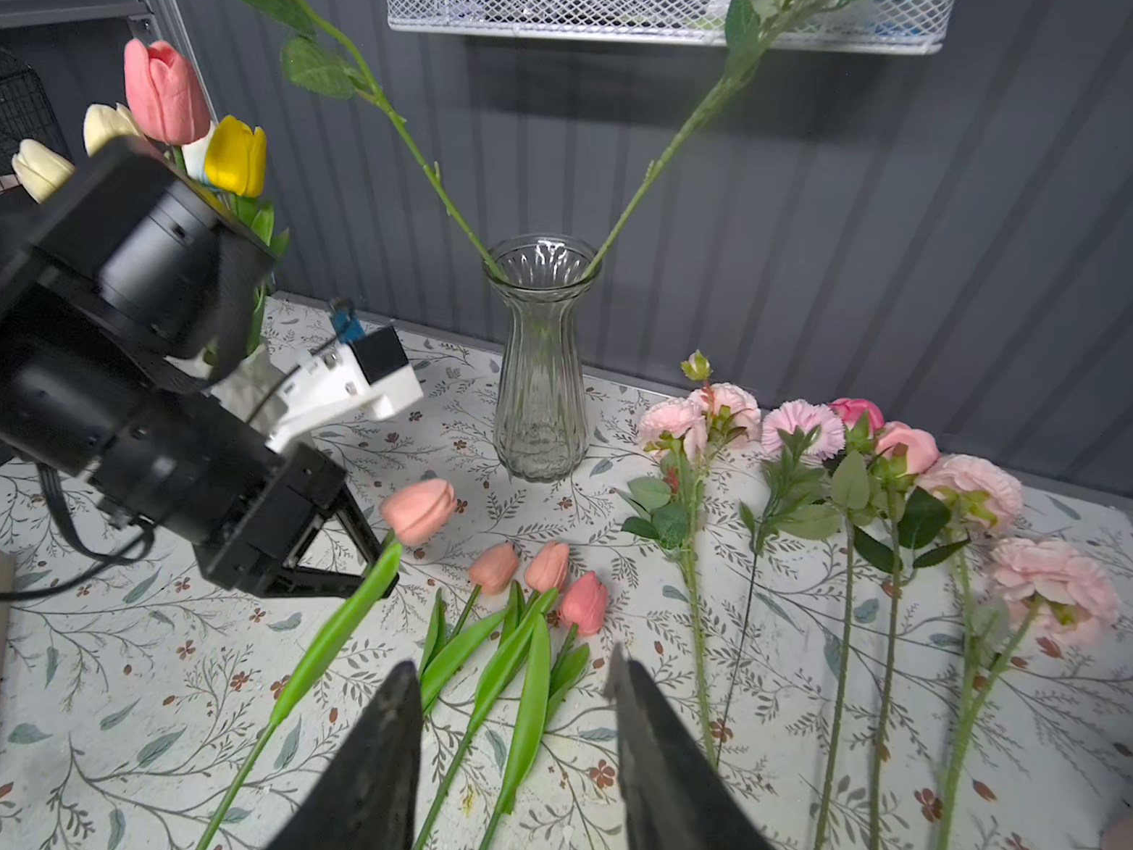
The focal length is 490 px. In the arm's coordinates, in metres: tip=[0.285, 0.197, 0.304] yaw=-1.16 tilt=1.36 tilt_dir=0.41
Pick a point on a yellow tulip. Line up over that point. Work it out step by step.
Yellow tulip: at (237, 151)
Going straight down, the gripper lands: below the picture
Gap right in the picture ≈ -0.181 m
Gap up in the picture ≈ 0.290 m
Picture right, in the arm's axes = (cos(yaw), sin(yaw)) = (cos(-1.16), sin(-1.16)) = (0.399, -0.917)
Picture up, in the arm's axes = (-sin(yaw), cos(yaw)) = (0.917, 0.399)
Move = gap right × picture right + gap up × picture up = -0.181 × (0.399, -0.917) + 0.290 × (0.917, 0.399) = (0.194, 0.282) m
New position = tip + move = (0.285, 0.197) + (0.194, 0.282) = (0.479, 0.479) m
Length of the move = √(0.194² + 0.282²) = 0.342 m
Lined up before the move (within 0.02 m)? 0.342 ≥ 0.02, so no
